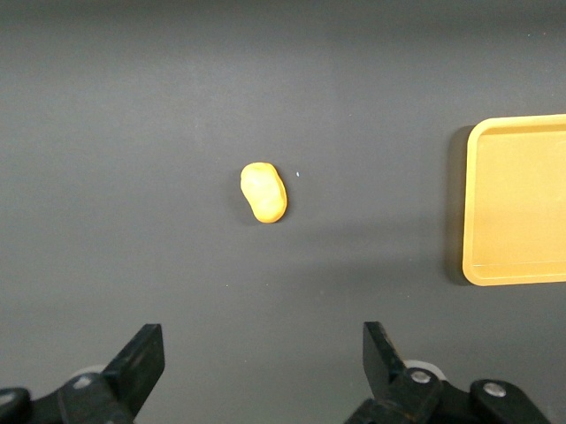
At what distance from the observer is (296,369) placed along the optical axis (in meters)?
0.61

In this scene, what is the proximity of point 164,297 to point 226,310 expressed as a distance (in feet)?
0.36

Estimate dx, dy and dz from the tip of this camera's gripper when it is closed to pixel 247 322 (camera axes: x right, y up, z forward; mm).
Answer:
(-56, -123, 428)

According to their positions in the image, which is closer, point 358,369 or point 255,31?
point 255,31

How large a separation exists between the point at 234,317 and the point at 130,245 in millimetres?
214

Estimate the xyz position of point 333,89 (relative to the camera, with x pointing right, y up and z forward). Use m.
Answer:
(0.074, 0.194, 0.524)

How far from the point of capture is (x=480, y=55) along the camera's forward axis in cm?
51.5

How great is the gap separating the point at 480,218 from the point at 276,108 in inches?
14.71

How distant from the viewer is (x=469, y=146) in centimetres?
51.0

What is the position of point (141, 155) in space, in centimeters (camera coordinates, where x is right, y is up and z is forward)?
(-22.9, 9.5, 54.1)

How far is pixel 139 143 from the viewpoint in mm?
538

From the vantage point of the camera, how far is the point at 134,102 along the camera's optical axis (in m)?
0.53

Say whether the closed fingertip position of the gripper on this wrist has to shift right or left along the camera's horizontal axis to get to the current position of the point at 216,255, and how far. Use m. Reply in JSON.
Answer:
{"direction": "left", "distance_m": 0.105}

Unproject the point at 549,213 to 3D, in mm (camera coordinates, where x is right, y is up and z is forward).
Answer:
(430, 4, 553)

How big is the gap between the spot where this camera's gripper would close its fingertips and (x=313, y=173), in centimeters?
40.8

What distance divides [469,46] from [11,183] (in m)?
0.75

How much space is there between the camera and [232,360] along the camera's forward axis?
0.60 m

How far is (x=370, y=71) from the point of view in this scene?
519 mm

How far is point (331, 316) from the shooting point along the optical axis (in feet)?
1.94

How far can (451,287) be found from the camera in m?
0.58

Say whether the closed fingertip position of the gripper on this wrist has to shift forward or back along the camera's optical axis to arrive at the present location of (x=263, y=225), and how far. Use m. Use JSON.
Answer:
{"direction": "forward", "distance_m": 0.398}

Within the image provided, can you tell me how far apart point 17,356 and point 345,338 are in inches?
22.86

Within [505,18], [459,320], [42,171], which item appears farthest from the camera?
[459,320]

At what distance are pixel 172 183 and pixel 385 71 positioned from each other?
37.4 cm

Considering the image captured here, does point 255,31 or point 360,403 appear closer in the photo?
point 255,31

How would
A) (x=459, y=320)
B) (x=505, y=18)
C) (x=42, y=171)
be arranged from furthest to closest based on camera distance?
(x=459, y=320) → (x=42, y=171) → (x=505, y=18)

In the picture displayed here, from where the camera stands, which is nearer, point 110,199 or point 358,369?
point 110,199
